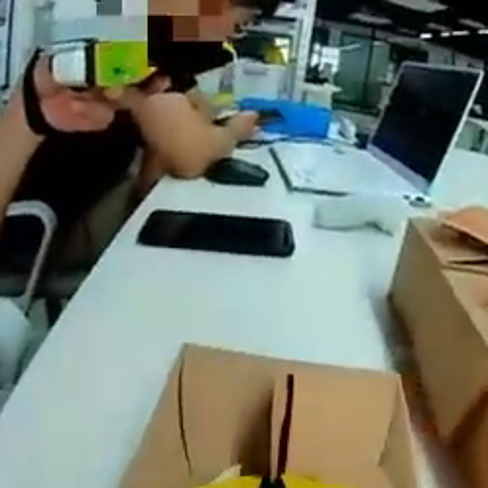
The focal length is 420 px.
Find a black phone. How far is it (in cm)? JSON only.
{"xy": [168, 229], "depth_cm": 45.2}
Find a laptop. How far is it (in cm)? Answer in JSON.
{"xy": [429, 97], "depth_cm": 71.8}
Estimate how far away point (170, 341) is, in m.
0.301
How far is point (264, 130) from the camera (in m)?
1.100
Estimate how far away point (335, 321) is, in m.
0.353
